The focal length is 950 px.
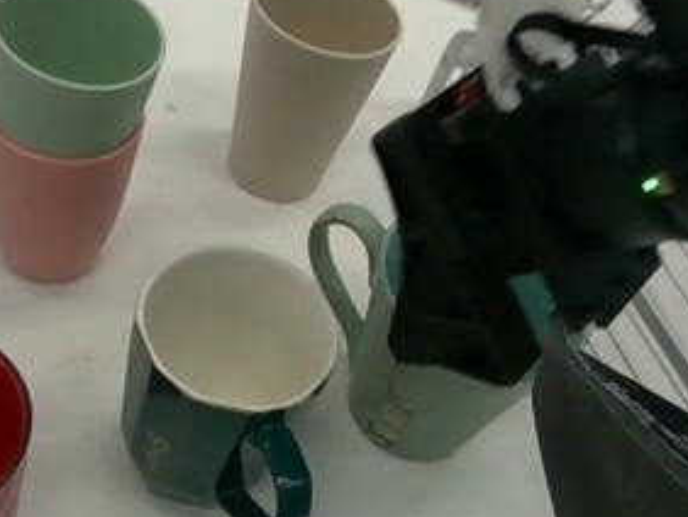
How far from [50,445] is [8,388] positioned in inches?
3.31

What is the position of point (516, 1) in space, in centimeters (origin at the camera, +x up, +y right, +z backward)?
(8.1, 5.4, -30.1)

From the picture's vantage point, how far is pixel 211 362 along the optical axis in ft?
1.294

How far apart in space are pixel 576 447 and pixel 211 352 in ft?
0.925

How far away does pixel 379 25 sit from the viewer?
21.80 inches

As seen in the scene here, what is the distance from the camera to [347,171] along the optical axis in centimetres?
63.6

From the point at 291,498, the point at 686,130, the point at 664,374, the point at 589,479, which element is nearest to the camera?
the point at 589,479

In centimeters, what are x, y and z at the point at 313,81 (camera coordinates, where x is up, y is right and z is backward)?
(9.5, -1.7, -51.4)

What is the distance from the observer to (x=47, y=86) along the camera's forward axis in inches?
15.38

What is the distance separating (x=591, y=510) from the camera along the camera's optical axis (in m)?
0.126

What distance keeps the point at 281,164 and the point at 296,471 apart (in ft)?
0.814

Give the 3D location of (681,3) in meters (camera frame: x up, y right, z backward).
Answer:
(0.063, 0.084, -0.239)

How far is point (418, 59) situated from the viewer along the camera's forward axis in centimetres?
74.6

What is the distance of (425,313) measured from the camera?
361 millimetres

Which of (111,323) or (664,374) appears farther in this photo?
(664,374)

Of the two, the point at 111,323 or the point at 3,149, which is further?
the point at 111,323

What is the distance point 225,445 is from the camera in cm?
38.5

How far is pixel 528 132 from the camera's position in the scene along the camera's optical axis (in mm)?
304

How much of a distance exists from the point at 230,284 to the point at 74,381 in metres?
0.116

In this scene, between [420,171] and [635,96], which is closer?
[635,96]

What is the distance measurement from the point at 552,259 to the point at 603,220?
2.0 cm

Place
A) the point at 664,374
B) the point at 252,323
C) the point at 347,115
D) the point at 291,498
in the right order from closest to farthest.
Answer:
the point at 291,498
the point at 252,323
the point at 347,115
the point at 664,374

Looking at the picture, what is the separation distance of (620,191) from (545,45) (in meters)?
0.053
